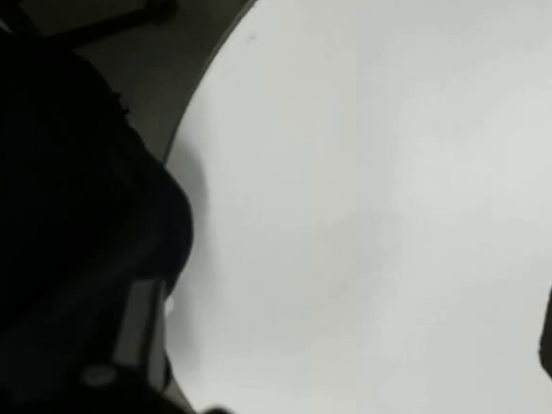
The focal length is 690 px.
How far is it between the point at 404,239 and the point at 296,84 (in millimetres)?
201

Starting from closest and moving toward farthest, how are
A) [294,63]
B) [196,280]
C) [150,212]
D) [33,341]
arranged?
1. [33,341]
2. [150,212]
3. [294,63]
4. [196,280]

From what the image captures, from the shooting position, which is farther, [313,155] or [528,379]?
[528,379]

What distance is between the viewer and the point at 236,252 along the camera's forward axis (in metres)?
0.70

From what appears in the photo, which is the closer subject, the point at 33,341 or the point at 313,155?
the point at 33,341

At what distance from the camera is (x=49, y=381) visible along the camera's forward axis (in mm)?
380

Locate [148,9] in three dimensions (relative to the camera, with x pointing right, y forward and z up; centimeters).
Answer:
(-24.2, 130.6, 37.1)

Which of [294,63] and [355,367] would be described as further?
[355,367]

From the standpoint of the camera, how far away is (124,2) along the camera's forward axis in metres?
1.34

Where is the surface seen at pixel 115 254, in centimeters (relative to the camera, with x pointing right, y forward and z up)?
(-9.9, 42.1, -2.9)

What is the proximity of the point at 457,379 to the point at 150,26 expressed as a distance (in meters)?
0.90

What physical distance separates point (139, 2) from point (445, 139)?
879 millimetres

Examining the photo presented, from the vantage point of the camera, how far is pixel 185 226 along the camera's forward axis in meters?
0.53

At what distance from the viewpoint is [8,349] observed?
14.48 inches

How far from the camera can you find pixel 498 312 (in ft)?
2.53

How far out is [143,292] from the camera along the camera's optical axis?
0.15 m

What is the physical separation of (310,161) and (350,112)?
6.1 cm

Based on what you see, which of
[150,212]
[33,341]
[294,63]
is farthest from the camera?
[294,63]

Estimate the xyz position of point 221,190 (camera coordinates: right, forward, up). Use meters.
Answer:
(-0.053, 0.660, 0.015)

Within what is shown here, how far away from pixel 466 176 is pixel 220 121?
0.773 ft

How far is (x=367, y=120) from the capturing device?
623mm

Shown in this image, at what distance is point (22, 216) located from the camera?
0.40 metres

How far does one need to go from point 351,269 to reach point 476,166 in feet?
0.53
